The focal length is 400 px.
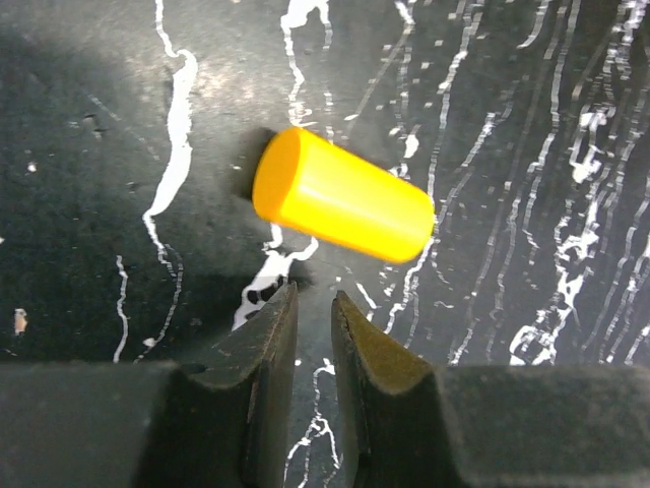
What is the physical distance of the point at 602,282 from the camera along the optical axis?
28.4 cm

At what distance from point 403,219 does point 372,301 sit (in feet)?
0.190

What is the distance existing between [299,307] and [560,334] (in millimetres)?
217

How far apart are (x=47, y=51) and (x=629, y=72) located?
0.278 metres

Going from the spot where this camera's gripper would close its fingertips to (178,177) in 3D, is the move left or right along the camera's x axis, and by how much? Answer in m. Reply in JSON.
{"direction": "left", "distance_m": 0.041}

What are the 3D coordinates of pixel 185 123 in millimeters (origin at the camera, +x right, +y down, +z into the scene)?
(-40, -37, 119)

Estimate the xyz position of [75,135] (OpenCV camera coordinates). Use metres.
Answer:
(-0.065, -0.030, 0.106)

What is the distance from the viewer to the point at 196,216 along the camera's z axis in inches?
5.08

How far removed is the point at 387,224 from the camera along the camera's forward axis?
129 mm

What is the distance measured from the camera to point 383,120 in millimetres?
152

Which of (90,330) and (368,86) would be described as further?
(368,86)

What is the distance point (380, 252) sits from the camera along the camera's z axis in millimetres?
139

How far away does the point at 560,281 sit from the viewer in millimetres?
254

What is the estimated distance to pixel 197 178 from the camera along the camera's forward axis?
0.125 meters

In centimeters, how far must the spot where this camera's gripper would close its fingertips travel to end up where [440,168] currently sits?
8.1

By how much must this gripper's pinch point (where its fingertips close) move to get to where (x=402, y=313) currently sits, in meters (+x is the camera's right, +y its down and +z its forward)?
(0.042, 0.013, 0.041)

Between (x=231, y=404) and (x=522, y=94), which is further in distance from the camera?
(x=522, y=94)

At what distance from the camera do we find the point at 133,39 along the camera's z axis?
0.348 ft

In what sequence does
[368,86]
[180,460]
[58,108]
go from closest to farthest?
[180,460], [58,108], [368,86]

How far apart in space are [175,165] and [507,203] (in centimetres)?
16.4

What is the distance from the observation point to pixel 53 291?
11.5 centimetres

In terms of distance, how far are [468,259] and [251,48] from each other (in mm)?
144

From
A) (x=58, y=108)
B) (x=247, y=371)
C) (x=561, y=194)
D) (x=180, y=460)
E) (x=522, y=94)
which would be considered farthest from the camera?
(x=561, y=194)

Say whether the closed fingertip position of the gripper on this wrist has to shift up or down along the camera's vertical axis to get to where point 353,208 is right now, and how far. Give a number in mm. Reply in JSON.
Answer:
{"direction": "up", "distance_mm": 30}

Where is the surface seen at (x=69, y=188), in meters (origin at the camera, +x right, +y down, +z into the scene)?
(-0.069, -0.016, 0.109)

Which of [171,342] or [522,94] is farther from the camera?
[522,94]

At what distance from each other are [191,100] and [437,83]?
98 millimetres
